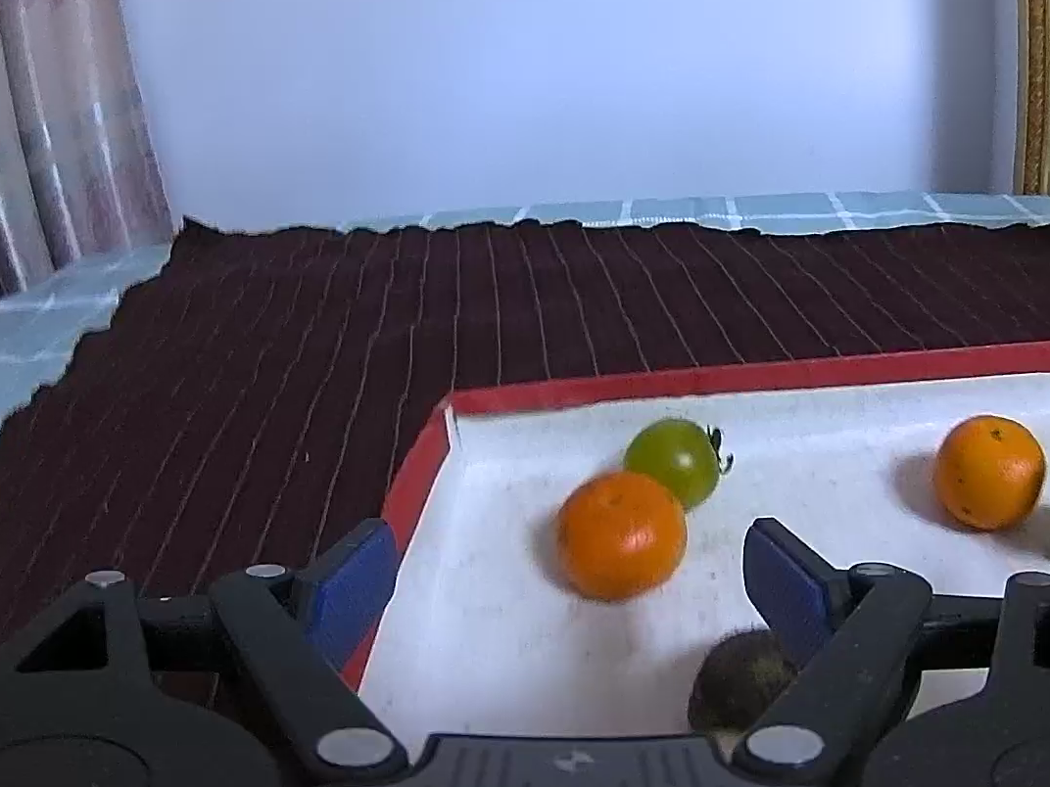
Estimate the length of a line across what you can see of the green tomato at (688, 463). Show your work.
Physical size: about 3.4 cm
Edges: (640, 432), (717, 483)
Size in pixels = sqrt((717 - 640)^2 + (483 - 432)^2) = 92 px
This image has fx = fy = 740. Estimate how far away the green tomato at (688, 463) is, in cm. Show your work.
Distance = focal length * physical size / size in pixels = 740 * 3.4 / 92 = 27.3 cm
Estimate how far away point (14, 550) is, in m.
0.264
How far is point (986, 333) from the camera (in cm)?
36.3
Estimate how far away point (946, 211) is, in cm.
55.8
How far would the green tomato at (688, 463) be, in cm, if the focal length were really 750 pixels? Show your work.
Distance = focal length * physical size / size in pixels = 750 * 3.4 / 92 = 27.7 cm
